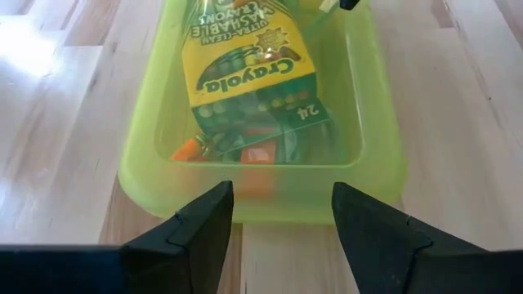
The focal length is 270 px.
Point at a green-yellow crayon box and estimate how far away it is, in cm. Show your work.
Location: (249, 69)
Opposite edges: (186, 82), (306, 48)
Size in the image = √((306 - 186)² + (82 - 48)²) = 125 px
Real size ≈ 7.2 cm
Distance from the camera = focal length × real size / size in the image = 270 × 7.2 / 125 = 15.6 cm
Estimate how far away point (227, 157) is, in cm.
15.3
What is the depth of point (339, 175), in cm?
13.8
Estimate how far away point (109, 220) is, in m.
0.159
